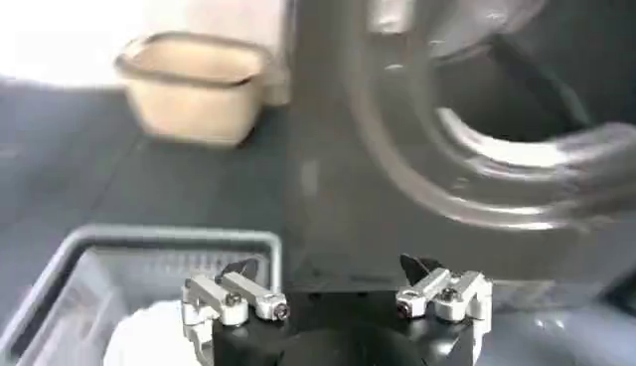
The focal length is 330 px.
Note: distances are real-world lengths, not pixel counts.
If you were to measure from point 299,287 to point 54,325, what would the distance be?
35.7cm

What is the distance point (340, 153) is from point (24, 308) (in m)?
0.414

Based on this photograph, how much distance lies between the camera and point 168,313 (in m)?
0.487

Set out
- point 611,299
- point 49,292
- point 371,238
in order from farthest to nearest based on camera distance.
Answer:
point 611,299
point 371,238
point 49,292

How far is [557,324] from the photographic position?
0.665m

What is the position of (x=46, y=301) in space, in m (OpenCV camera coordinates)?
(-0.332, 0.139, 0.397)

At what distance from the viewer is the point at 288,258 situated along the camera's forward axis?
1.862 ft

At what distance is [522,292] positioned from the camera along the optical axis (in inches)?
25.41

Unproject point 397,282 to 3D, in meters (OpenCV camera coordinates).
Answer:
(0.143, 0.175, 0.602)

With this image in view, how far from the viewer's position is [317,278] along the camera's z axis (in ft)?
1.961

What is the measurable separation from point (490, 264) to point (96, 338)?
64.6 centimetres

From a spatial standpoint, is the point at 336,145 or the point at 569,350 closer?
the point at 336,145

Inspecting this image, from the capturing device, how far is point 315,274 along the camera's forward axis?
0.590m

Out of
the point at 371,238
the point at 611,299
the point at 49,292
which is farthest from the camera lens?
the point at 611,299

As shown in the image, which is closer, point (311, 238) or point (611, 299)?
point (311, 238)

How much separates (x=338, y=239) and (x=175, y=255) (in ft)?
0.813

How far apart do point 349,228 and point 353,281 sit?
138 millimetres

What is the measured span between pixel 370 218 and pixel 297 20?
0.295 metres

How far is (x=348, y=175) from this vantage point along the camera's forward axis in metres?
0.457

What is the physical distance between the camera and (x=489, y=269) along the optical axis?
588mm

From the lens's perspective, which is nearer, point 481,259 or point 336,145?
point 336,145

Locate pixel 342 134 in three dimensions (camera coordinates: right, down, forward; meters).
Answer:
(0.030, -0.067, 0.419)

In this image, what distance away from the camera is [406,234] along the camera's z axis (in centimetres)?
52.7
